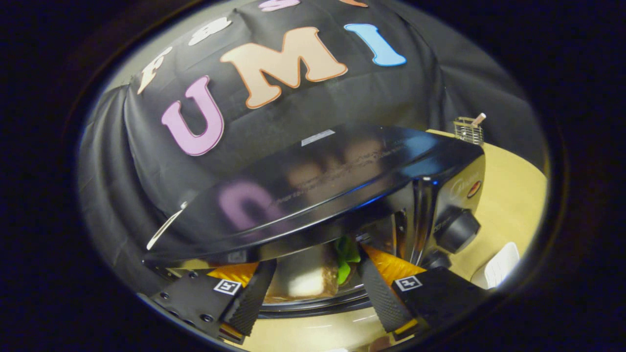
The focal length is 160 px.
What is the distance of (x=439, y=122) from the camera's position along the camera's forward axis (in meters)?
0.541

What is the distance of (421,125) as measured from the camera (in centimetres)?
52.6

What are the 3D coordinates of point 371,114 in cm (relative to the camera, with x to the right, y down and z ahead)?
(18.9, -26.9, 48.6)

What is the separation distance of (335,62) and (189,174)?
73.2cm

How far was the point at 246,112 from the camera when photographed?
435mm

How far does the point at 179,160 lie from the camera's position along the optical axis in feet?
1.557

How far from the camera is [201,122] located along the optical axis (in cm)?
42.7

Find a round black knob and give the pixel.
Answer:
[457, 230]

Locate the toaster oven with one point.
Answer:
(342, 195)

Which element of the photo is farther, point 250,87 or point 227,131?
point 227,131

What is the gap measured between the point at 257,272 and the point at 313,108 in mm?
505

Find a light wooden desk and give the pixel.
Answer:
(509,205)

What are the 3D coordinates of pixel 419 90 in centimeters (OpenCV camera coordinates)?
(42.4, -43.8, 45.0)

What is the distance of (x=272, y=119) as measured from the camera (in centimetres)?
46.2

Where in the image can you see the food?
(313,278)

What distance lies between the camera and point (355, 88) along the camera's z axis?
436 millimetres

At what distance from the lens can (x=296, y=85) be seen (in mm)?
409

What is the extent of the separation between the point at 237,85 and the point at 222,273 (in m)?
0.557

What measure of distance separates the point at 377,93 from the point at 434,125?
33.7 centimetres

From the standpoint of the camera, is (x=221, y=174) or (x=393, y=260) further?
(x=221, y=174)

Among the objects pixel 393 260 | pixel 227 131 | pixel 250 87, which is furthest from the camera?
pixel 227 131

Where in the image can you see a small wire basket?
(468, 129)
